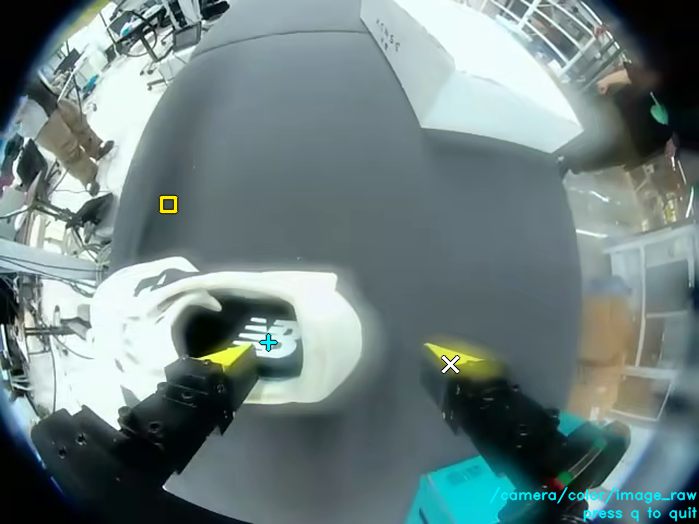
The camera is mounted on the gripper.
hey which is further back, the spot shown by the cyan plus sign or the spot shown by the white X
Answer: The spot shown by the cyan plus sign
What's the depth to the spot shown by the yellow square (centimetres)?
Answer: Around 20.0 cm
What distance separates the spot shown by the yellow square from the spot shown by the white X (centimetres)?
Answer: Around 28.8 cm
